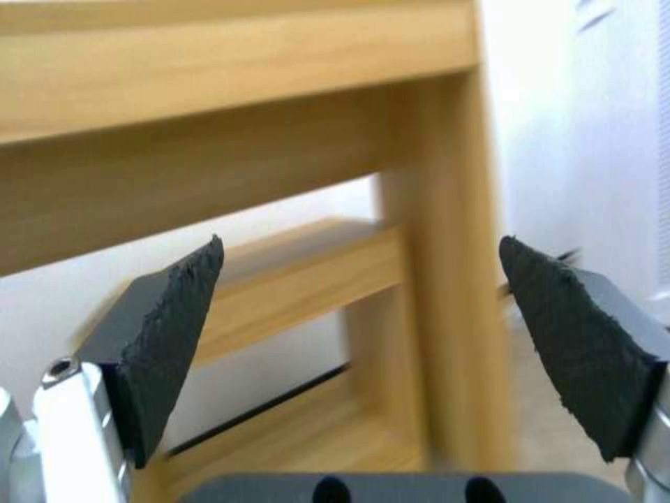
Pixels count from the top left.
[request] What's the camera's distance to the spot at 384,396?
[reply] Its depth is about 0.886 m.
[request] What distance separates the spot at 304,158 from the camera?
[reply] Approximately 0.784 m.
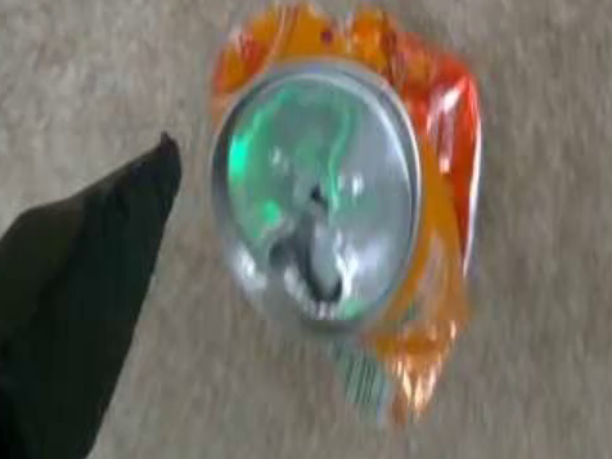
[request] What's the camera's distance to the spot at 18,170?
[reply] Its depth is about 0.221 m.
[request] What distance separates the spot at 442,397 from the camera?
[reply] Approximately 0.187 m.
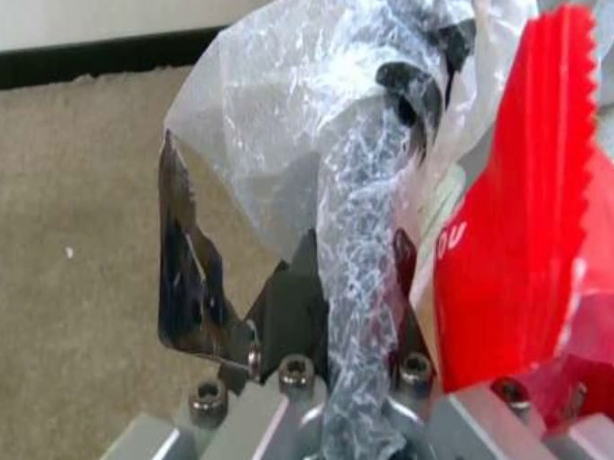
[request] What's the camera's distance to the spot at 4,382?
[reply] Its depth is about 0.443 m.
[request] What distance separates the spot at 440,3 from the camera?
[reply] Approximately 0.122 m.
